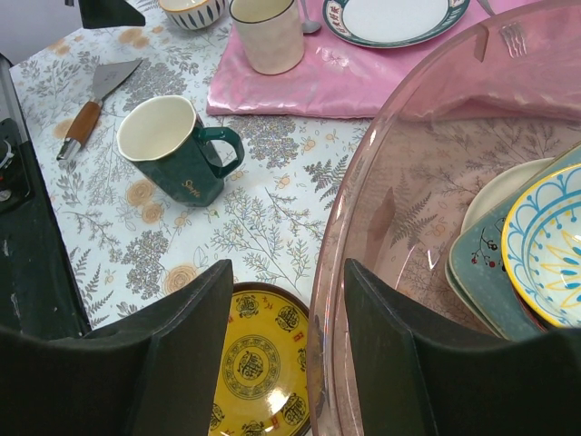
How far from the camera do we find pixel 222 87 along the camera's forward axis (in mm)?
492

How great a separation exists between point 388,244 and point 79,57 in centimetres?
64.5

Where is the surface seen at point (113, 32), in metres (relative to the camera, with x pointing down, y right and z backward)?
(-0.353, -0.329, -0.656)

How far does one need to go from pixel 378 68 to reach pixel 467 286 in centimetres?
30.8

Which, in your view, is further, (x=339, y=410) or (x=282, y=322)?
(x=282, y=322)

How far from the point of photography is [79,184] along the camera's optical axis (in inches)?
19.26

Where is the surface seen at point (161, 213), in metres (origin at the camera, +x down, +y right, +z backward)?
(-0.010, -0.159, -0.436)

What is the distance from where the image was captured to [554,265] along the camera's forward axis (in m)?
0.241

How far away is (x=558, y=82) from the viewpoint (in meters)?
0.368

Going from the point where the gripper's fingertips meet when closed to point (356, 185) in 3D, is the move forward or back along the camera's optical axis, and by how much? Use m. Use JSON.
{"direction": "forward", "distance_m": 0.064}

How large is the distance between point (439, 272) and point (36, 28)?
0.839 metres

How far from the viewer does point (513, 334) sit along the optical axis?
0.851ft

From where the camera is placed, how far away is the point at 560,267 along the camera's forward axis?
24.0cm

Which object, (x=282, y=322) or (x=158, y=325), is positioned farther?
(x=282, y=322)

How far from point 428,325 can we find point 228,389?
28.4 centimetres

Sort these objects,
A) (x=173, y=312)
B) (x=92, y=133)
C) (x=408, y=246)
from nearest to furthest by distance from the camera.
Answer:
(x=173, y=312), (x=408, y=246), (x=92, y=133)

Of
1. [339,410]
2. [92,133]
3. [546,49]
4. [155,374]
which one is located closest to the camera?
[155,374]

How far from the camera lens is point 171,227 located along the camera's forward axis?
42.4 cm

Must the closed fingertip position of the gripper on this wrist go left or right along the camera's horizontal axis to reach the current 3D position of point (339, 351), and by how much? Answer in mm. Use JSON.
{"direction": "right", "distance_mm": 26}

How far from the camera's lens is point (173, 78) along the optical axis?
554 millimetres

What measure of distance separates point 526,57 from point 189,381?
1.099 feet

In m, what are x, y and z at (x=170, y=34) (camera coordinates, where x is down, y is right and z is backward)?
(-0.323, -0.209, -0.612)

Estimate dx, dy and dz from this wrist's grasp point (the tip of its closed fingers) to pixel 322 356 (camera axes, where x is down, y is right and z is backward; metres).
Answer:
(0.047, 0.017, -0.027)

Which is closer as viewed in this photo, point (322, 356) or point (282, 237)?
point (322, 356)

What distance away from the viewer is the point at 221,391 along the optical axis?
319 millimetres

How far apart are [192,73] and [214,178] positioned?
0.249 meters

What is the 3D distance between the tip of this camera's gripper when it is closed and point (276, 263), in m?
0.227
